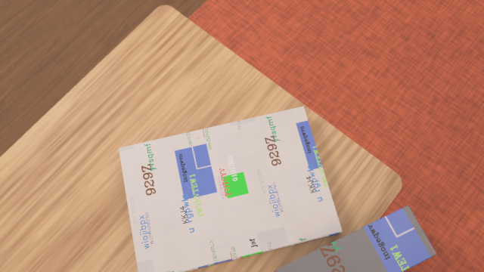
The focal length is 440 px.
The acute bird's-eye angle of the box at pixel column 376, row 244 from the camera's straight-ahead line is 65°.
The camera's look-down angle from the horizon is 71°.
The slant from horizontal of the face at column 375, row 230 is 0°.
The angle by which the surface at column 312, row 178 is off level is 0°.
